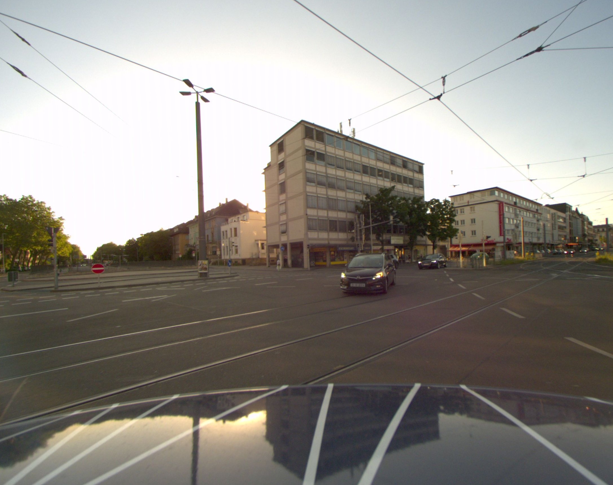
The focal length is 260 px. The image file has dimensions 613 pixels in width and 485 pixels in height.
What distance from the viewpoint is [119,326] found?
7.21 m

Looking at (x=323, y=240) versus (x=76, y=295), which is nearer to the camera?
(x=76, y=295)

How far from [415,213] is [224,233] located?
43412mm

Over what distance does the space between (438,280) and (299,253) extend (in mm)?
26253

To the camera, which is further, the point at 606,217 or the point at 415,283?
the point at 606,217

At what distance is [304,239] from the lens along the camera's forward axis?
34.5 m

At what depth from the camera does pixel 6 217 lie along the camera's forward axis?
6754 cm

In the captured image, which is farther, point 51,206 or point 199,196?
point 51,206

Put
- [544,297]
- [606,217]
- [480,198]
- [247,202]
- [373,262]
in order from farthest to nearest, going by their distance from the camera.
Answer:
[247,202] → [480,198] → [606,217] → [373,262] → [544,297]

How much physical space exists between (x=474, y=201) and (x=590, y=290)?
58.5m

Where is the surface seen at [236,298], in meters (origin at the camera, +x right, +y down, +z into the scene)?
(-2.83, 2.32, 10.86)

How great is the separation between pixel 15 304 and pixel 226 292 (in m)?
8.71

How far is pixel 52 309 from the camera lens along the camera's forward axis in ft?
34.3

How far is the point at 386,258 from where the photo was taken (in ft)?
37.8

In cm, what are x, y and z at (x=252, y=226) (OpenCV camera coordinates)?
(-1111, -339, 5618)

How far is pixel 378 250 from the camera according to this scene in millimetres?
41870

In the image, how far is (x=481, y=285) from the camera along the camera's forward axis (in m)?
11.1

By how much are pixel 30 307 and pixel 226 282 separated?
8.61 m

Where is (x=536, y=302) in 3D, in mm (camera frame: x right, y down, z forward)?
(7029, 1824, 7107)

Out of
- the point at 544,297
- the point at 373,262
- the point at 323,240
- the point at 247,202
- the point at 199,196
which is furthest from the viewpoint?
the point at 247,202

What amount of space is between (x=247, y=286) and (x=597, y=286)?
1624 centimetres

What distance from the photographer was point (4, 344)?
606 centimetres

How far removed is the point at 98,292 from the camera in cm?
1501
